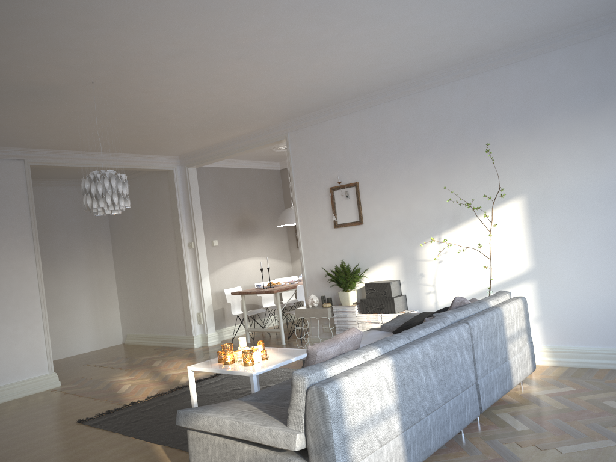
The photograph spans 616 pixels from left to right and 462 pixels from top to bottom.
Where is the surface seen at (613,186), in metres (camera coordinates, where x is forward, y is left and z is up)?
(4.26, -2.44, 0.42)

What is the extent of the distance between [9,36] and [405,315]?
3673 millimetres

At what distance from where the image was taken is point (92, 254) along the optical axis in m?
8.78

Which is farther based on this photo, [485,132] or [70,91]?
[485,132]

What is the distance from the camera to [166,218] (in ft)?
26.2

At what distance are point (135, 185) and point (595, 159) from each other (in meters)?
6.55

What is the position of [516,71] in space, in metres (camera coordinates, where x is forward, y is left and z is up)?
(4.68, -1.83, 1.48)

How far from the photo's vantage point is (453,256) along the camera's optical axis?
5186 mm

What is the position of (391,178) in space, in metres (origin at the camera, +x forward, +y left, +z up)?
(5.57, -0.88, 0.64)

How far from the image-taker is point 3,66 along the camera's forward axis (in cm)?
371

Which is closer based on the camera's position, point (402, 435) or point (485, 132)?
point (402, 435)

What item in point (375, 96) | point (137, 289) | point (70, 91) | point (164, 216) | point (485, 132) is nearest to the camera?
point (70, 91)

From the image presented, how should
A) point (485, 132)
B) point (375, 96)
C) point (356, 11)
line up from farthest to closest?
point (375, 96) > point (485, 132) > point (356, 11)

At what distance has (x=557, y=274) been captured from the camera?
181 inches

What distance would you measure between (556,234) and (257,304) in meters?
5.25

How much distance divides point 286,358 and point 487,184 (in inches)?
98.9

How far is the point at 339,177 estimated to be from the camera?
19.7ft

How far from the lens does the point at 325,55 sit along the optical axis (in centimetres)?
427

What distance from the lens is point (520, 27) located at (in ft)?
13.7

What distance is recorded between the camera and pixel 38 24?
316 cm

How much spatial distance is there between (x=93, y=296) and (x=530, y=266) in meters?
6.82

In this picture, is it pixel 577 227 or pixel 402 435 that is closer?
pixel 402 435

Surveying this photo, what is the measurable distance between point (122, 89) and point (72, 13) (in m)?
1.44
